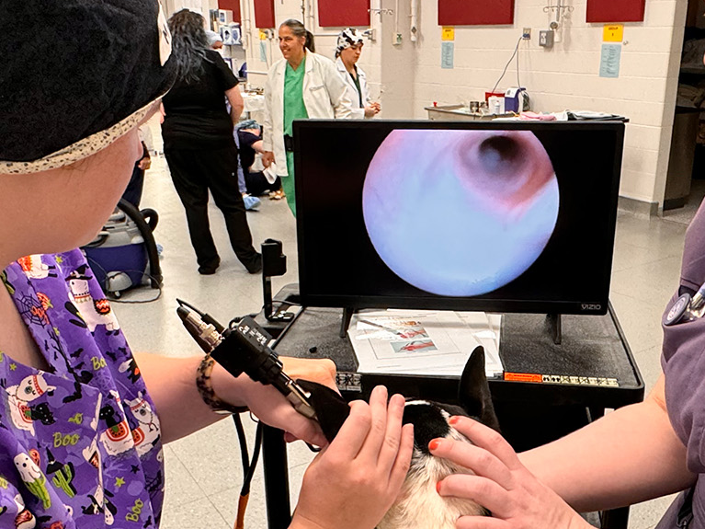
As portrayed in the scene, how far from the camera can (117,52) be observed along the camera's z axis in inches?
25.9

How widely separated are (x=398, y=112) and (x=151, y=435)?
710 cm

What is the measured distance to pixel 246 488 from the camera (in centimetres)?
118

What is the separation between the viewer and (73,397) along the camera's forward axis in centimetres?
91

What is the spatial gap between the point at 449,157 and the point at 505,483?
744 mm

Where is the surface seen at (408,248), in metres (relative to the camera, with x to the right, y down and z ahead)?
(0.12, -0.03, 1.58)

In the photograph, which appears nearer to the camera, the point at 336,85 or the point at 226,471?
the point at 226,471

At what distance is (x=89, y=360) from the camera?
996 millimetres

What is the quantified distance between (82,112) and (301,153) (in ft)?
2.79

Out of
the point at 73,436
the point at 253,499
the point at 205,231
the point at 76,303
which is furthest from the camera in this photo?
the point at 205,231

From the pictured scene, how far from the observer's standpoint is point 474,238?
1.56 m

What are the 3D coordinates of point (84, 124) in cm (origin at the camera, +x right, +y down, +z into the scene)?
(-24, -13, 68)

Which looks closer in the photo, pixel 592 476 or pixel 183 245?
pixel 592 476

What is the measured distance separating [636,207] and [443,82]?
257 cm

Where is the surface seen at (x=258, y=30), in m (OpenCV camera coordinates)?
(-1.26, -3.18, 10.06)

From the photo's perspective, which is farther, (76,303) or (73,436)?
(76,303)

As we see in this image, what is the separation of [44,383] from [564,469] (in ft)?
2.58

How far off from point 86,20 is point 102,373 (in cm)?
52

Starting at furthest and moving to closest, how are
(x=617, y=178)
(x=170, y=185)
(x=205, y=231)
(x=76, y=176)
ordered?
(x=170, y=185) > (x=205, y=231) > (x=617, y=178) > (x=76, y=176)

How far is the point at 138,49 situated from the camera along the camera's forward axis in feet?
2.23

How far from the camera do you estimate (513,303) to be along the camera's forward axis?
62.0 inches

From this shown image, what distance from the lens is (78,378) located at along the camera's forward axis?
962 millimetres

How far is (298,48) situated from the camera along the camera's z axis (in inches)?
197
